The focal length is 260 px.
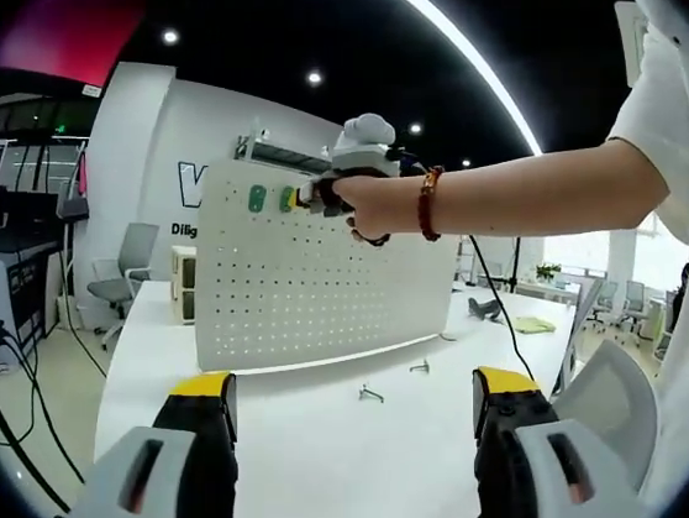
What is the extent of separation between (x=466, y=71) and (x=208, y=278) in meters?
3.077

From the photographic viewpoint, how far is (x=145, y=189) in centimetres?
199.9

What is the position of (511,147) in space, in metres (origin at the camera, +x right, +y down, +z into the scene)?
(2.877, -1.898, 3.522)

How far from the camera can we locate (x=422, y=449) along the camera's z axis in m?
0.280

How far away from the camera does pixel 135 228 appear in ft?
5.632

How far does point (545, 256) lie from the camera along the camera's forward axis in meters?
4.320

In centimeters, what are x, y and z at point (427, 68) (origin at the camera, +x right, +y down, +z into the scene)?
(89.8, -206.0, 217.8)

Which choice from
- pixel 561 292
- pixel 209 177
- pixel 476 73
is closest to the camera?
pixel 209 177

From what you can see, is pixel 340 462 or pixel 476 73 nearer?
pixel 340 462

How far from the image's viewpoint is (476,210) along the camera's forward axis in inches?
7.23

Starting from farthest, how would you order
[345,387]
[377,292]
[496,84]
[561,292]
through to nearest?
[561,292] > [496,84] > [377,292] > [345,387]

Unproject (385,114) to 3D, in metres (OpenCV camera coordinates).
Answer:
(0.582, -2.050, 3.278)

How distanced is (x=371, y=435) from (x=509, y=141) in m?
4.565

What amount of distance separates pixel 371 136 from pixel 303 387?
41.7cm

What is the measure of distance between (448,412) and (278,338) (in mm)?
338

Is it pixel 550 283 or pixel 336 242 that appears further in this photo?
pixel 550 283

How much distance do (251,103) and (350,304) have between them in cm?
295.8

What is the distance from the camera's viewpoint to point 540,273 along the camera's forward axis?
323.7 centimetres

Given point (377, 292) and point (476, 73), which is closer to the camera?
point (377, 292)

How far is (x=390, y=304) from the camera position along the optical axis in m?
0.626

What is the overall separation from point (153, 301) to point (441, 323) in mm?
950

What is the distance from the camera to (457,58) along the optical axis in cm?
190.5

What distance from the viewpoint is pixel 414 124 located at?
3479 mm
